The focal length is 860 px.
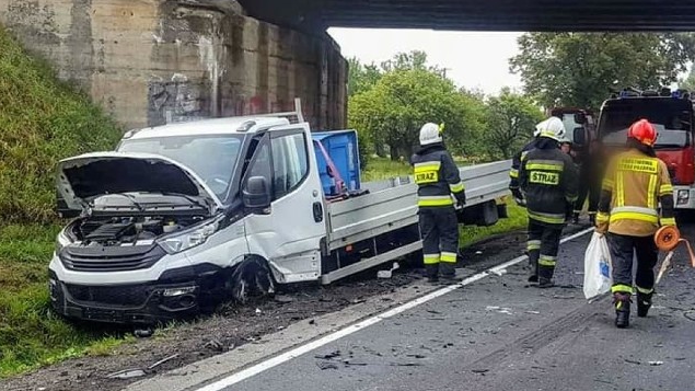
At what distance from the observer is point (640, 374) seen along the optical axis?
6.27m

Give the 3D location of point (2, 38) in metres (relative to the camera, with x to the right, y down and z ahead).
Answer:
(-5.79, -2.63, 14.49)

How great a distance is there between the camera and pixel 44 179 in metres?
12.5

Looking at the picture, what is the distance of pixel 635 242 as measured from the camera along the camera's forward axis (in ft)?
26.1

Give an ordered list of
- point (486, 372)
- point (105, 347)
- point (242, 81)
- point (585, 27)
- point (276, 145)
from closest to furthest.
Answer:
point (486, 372)
point (105, 347)
point (276, 145)
point (242, 81)
point (585, 27)

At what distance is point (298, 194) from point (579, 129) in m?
10.3

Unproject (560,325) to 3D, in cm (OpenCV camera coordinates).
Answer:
(193, 118, 784)

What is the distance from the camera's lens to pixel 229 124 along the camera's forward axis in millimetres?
9395

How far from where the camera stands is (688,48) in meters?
48.9

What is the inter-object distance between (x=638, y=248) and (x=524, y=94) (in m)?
36.9

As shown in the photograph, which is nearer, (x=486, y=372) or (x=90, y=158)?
(x=486, y=372)

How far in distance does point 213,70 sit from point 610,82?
29071 millimetres

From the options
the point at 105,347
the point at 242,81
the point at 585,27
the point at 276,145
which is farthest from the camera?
the point at 585,27

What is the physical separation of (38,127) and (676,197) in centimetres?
1125

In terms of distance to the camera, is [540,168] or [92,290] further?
[540,168]

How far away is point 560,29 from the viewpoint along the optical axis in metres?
22.7

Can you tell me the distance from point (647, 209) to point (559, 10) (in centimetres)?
1301

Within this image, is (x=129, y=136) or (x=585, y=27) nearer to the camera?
(x=129, y=136)

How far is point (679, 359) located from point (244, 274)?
13.5 ft

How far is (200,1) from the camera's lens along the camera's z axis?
48.4ft

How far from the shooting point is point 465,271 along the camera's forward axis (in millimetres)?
11132

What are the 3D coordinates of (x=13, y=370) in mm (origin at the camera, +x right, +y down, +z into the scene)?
(-2968, 1557, 7635)

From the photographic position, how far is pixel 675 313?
28.2ft
